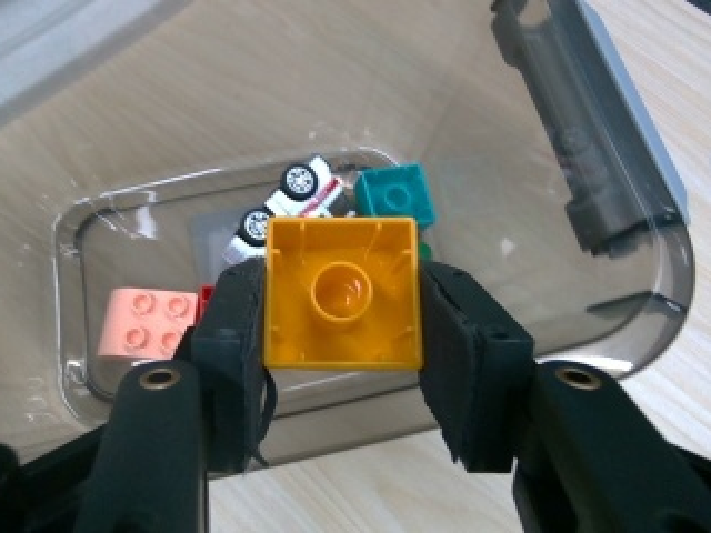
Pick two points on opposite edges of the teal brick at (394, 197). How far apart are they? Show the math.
True size ≈ 3.6 cm
Endpoints: (356, 197), (429, 197)
Apparent size = 429 - 356 = 73 px
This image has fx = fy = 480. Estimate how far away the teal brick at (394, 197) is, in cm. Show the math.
Distance from the camera = focal length * true size / apparent size = 480 * 3.6 / 73 = 23.7 cm
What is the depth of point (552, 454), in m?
0.061
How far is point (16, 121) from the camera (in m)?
0.280
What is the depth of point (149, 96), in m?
0.285
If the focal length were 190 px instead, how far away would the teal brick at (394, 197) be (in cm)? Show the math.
Distance from the camera = focal length * true size / apparent size = 190 * 3.6 / 73 = 9.4 cm
